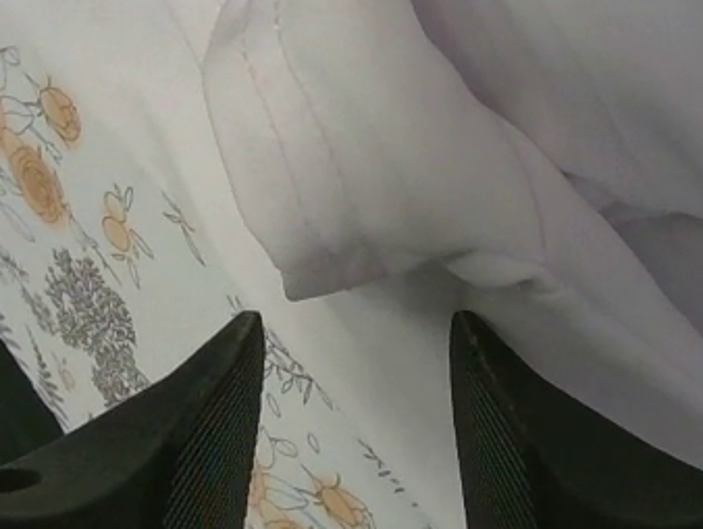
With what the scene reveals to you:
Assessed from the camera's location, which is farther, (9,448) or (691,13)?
(9,448)

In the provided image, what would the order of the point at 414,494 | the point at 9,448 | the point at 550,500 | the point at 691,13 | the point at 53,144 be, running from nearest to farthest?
the point at 550,500, the point at 691,13, the point at 414,494, the point at 53,144, the point at 9,448

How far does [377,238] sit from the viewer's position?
121 mm

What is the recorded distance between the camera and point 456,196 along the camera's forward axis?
0.114 m

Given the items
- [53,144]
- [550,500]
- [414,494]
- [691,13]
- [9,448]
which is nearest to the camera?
[550,500]

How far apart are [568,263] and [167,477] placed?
6.5cm

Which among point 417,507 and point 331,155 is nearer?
point 331,155

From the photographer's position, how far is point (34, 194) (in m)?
0.272

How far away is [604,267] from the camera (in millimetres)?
119

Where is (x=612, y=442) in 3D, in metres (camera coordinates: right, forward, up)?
(0.028, 0.087, -0.019)

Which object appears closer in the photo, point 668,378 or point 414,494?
point 668,378

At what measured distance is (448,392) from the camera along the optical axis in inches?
6.73

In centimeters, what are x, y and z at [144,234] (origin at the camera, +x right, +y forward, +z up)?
(-5.9, 23.6, 0.9)

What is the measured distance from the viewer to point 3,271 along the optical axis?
1.057 ft

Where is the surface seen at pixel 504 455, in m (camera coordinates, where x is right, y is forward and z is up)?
(0.017, 0.092, -0.021)

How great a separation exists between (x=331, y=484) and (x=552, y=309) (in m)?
0.123

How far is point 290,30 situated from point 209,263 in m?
0.111

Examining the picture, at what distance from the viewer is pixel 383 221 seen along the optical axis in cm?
11.9

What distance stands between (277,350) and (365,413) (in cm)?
3.4

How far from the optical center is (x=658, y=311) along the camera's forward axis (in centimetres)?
12.1

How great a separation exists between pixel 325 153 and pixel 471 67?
0.101 feet

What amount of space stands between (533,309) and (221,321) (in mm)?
122

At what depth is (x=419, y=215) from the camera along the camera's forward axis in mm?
116
